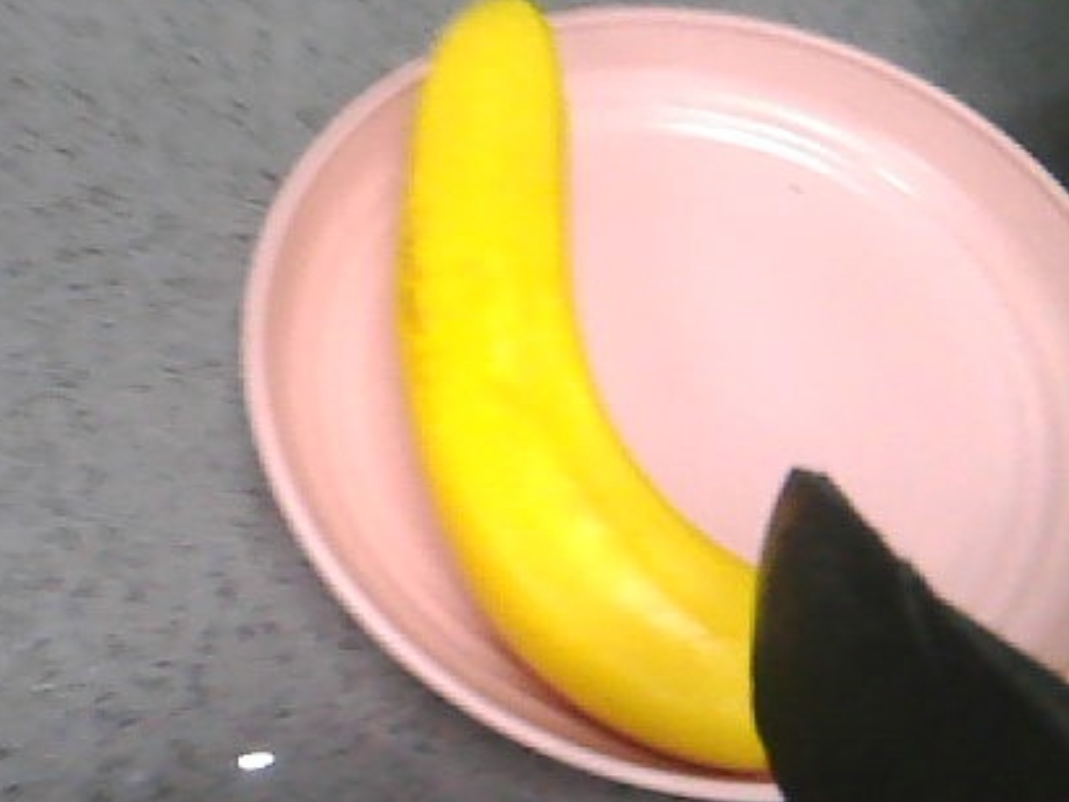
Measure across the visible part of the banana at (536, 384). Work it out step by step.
True size ≈ 15.1 cm
Edges: (424, 83), (675, 756)
Apparent size = sqrt((675 - 424)^2 + (756 - 83)^2) = 718 px
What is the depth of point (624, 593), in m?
0.225
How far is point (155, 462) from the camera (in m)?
0.284
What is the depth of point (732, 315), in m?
0.304
